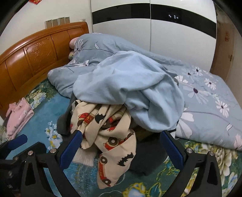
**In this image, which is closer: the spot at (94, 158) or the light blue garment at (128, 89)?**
Going with the light blue garment at (128, 89).

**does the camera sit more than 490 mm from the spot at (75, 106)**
no

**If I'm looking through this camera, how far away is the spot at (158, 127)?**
Roughly 19.3 cm from the viewpoint.

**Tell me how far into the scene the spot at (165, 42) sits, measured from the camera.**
108.3 cm.

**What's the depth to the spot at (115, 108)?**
Somewhere near 19.7 cm.

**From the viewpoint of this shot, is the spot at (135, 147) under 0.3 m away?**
yes

